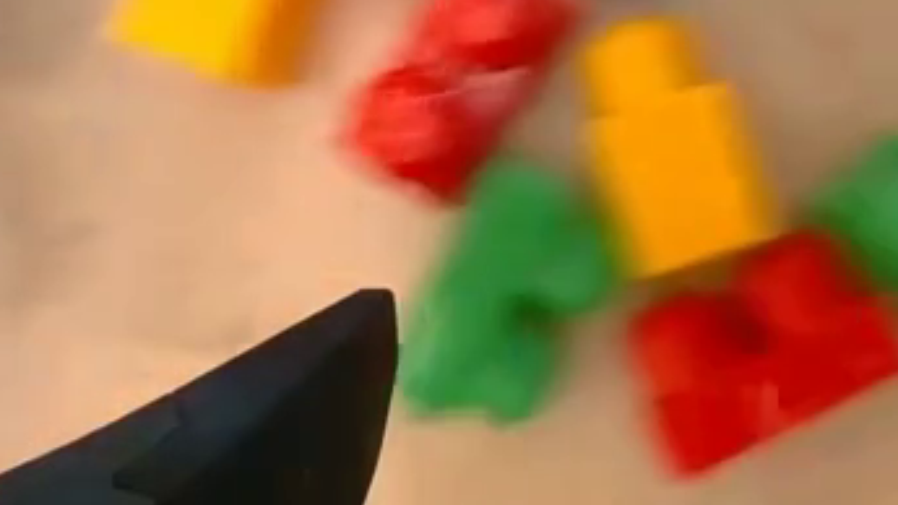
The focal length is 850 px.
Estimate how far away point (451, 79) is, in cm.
18.9
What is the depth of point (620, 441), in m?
0.227
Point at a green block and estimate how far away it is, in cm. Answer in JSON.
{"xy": [527, 274], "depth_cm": 19.3}
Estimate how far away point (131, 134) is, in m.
0.226
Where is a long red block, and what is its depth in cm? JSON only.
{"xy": [758, 355], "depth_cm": 19.4}
